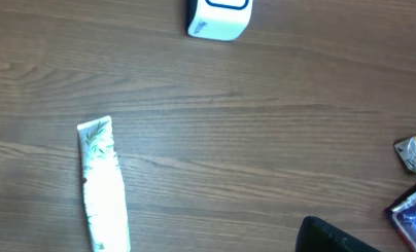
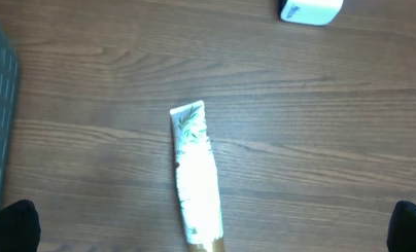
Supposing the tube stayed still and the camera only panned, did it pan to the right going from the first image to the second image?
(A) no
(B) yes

(A) no

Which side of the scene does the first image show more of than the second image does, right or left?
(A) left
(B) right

(B) right

